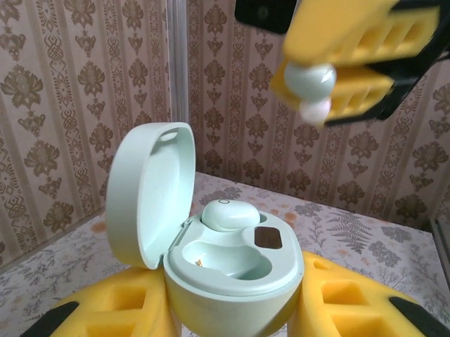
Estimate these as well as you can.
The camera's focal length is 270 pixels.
To get the lid centred in the shot as soon as possible, should the camera turn left or right?
Answer: left
If the photo were mistakenly rotated 180 degrees and then flipped top-to-bottom, which side of centre would the lid be on, left or right?
Answer: right
